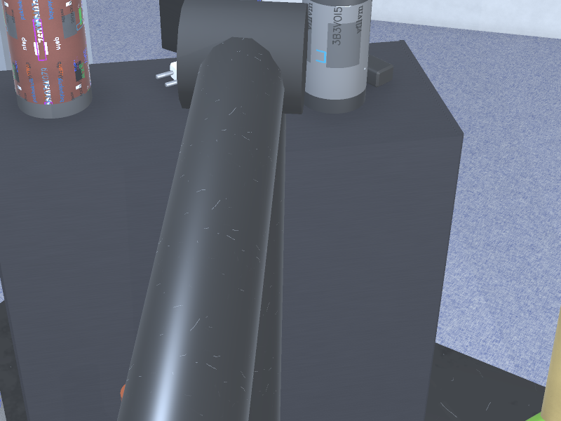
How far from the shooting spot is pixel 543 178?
3310 mm

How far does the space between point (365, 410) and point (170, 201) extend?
0.590 meters

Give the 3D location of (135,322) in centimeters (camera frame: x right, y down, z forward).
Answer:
(-13.9, 10.7, 97.4)

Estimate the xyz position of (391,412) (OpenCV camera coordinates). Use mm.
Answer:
(122, 223, 1119)

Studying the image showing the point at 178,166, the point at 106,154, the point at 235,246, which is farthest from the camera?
the point at 106,154

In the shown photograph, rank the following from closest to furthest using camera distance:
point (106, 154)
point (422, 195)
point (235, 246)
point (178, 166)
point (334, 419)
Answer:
point (235, 246), point (178, 166), point (106, 154), point (422, 195), point (334, 419)

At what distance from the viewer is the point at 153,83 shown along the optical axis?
991 millimetres

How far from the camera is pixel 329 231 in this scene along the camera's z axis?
0.954 m

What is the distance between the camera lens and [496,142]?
3.486 metres

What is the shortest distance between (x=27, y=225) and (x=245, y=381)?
453 mm

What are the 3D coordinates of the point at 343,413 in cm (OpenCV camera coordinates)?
(6.9, 22.1, 110.5)

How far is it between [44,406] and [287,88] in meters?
0.482

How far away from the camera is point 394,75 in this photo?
39.81 inches

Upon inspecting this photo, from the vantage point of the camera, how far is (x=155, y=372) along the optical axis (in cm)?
47.1

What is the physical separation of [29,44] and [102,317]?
10.32 inches

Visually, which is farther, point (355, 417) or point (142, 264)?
point (355, 417)

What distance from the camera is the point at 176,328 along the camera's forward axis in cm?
48.8

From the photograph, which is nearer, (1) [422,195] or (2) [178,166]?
(2) [178,166]

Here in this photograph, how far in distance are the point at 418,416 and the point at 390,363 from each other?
0.318ft

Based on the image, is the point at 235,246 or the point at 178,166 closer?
the point at 235,246

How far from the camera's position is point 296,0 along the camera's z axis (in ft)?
14.073

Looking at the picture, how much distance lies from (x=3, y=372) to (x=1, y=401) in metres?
0.186

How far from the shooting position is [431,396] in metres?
1.331
